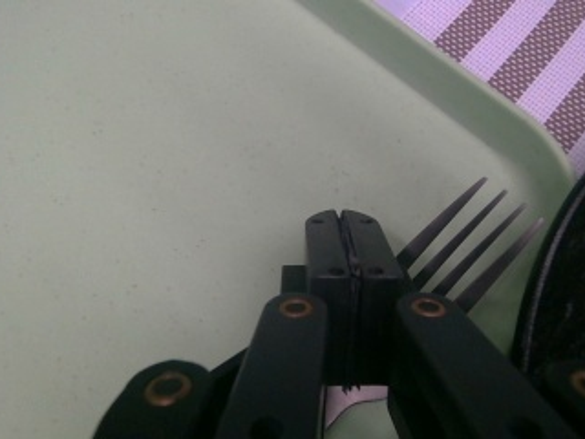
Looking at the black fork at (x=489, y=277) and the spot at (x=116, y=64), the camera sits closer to the black fork at (x=489, y=277).
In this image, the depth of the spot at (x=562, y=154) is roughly 108 millimeters.
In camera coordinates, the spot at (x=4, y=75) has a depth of 130 millimeters.
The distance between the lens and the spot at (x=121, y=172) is 121 millimeters.
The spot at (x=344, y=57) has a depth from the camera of 130 millimeters.
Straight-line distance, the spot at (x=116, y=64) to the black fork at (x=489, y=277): 133 millimeters.
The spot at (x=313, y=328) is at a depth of 65 millimeters.
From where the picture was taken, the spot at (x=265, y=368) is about 55 millimeters away.
